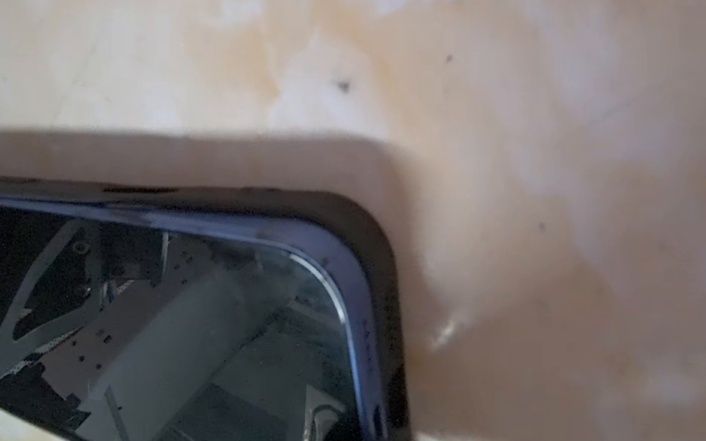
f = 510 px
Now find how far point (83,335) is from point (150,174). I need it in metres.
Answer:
around 0.046 metres
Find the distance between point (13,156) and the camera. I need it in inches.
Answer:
around 4.7 inches
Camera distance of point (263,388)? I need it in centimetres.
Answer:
around 9.9 centimetres
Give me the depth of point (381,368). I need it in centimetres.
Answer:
around 8.6 centimetres
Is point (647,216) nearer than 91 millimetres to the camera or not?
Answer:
yes
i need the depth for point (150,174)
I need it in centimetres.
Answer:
around 10.2 centimetres
